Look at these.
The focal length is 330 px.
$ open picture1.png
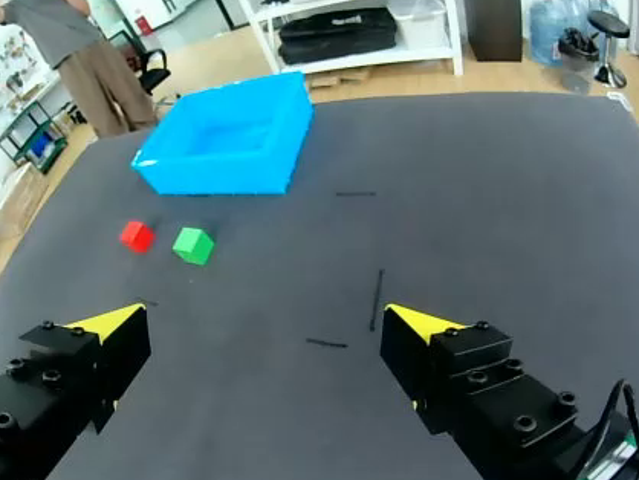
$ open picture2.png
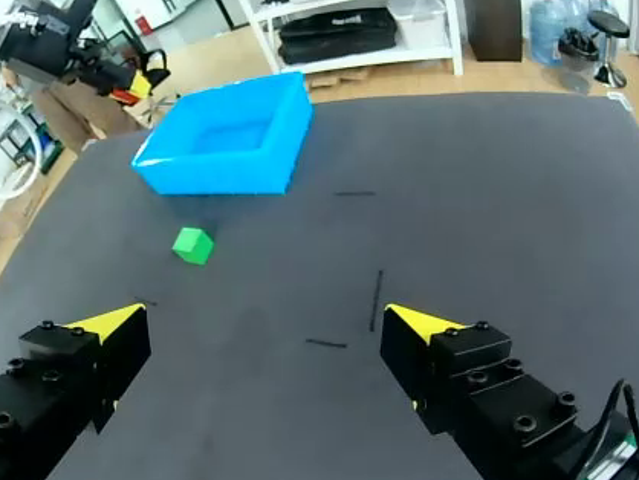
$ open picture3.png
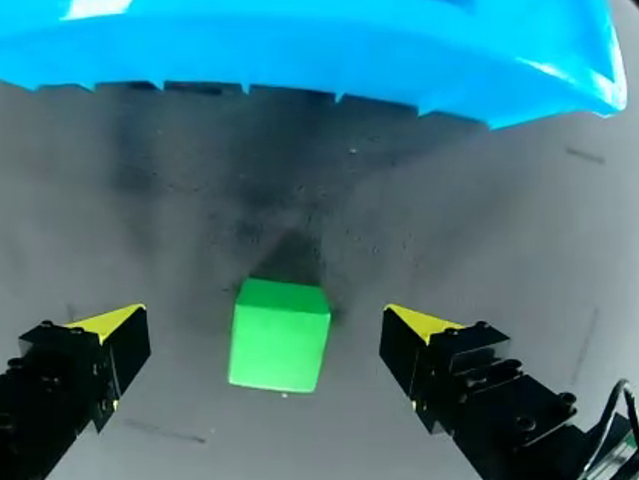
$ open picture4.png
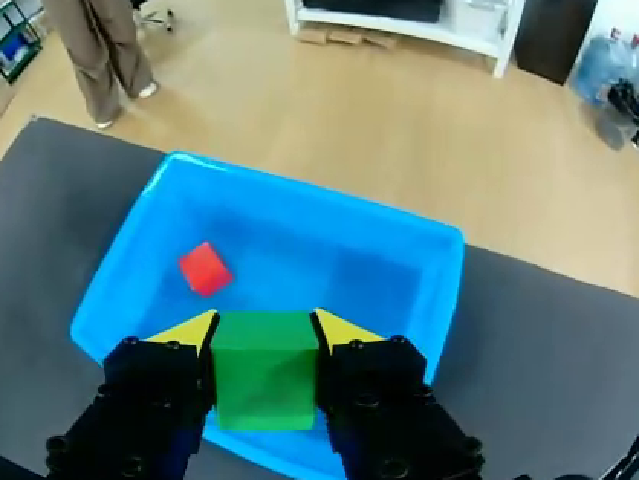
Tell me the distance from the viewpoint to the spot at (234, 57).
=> 145.3 cm
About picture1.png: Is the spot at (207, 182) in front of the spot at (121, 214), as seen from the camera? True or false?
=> true
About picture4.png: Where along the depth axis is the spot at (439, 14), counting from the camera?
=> 121.8 cm
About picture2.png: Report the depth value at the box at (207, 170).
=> 36.3 cm
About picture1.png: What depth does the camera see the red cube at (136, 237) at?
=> 37.8 cm
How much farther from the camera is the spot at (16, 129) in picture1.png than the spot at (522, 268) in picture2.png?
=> 212.1 cm
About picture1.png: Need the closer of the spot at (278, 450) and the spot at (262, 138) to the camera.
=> the spot at (278, 450)
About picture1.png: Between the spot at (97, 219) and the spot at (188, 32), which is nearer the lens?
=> the spot at (97, 219)
